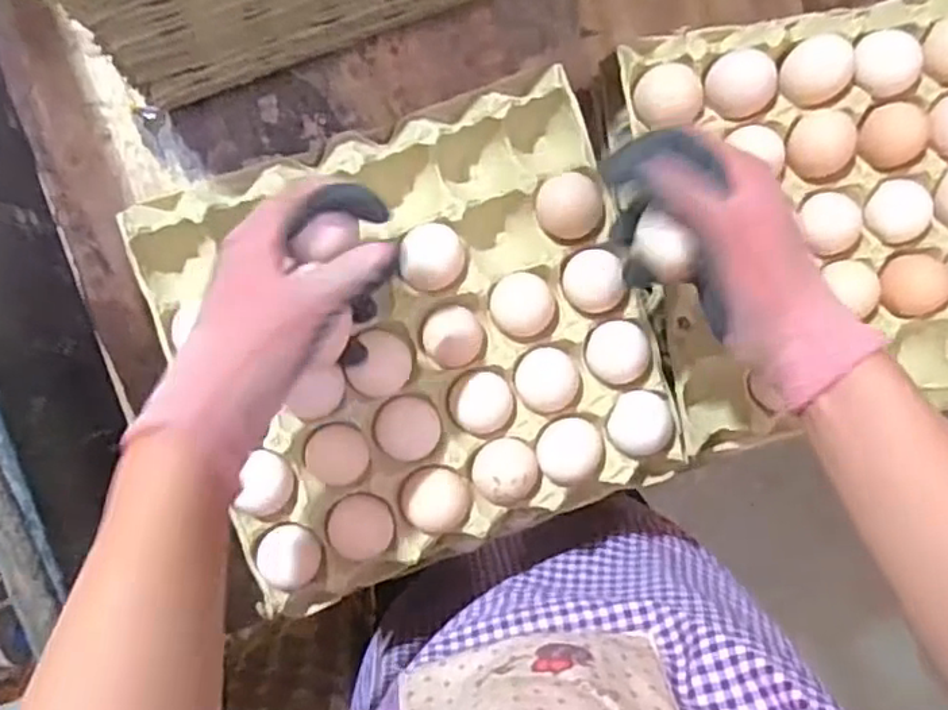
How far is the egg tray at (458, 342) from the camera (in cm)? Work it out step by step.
Edge pixels: (162, 350), (600, 184)
Physical size ≈ 30.5 cm
Apparent size = √((600 - 162)² + (350 - 184)²) = 468 px
Focal length ≈ 790 px
Distance from the camera = focal length × physical size / apparent size = 790 × 30.5 / 468 = 51.5 cm
